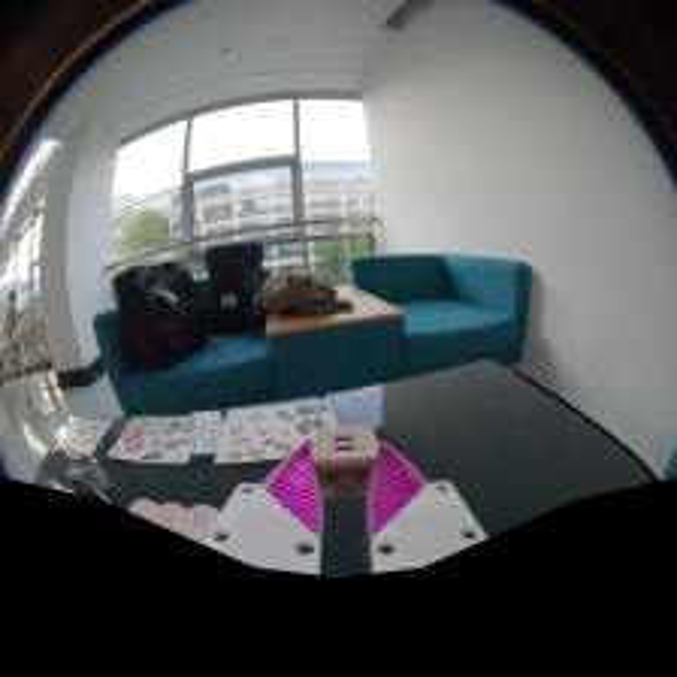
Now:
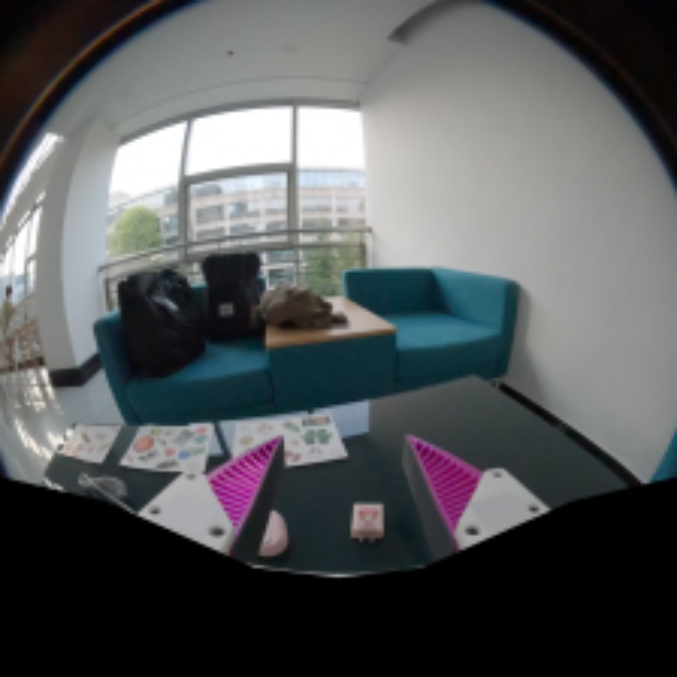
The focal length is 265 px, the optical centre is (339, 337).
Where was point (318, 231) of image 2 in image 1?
[326, 222]
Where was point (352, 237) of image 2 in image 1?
[360, 228]
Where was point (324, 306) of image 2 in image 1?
[328, 292]
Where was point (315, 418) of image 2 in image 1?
[312, 406]
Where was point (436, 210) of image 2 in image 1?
[443, 194]
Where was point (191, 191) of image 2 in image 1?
[196, 189]
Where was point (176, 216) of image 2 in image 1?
[182, 214]
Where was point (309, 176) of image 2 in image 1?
[316, 171]
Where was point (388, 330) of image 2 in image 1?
[394, 315]
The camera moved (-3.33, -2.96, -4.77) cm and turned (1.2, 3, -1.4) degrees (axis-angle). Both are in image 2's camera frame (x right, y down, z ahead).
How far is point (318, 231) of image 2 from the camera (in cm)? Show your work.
Same point in image 1: (326, 222)
Lens distortion: too large to triangulate
Estimated depth: about 280.4 cm
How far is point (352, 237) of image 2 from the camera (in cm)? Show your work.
Same point in image 1: (360, 228)
Lens distortion: too large to triangulate
Estimated depth: about 293.1 cm
